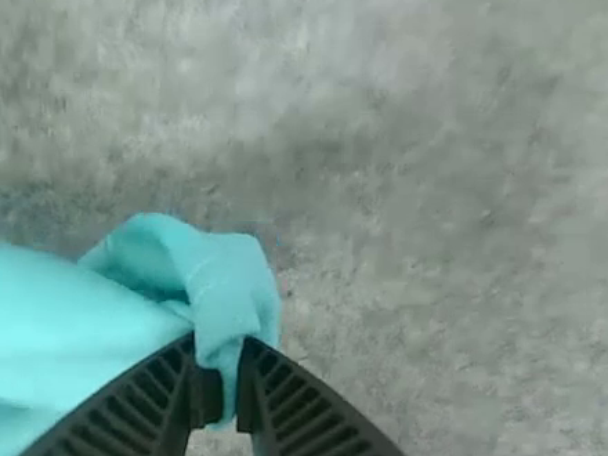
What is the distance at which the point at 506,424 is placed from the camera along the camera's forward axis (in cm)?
26.2

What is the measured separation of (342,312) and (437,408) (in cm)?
5.7

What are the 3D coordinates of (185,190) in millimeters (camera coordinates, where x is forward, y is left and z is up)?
(231, 44, 14)

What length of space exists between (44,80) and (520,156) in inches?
7.24

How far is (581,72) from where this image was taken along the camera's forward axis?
26.0 centimetres

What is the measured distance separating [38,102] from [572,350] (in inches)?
9.15

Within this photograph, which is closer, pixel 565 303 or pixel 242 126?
pixel 242 126

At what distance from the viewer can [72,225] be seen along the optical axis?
0.223 metres

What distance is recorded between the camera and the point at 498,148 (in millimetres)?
255

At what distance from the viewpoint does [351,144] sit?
0.242m

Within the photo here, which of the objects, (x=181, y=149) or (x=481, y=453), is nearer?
(x=181, y=149)

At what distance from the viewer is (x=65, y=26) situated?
21.9 centimetres

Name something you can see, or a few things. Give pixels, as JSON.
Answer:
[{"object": "teal shirt", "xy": [21, 329]}]

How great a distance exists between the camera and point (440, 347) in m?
0.254

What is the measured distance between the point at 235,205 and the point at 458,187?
0.089m

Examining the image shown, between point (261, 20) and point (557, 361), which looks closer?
point (261, 20)

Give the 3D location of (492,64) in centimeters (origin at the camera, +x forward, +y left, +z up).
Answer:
(25.2, -7.4, 6.4)

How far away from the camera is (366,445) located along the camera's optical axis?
97mm
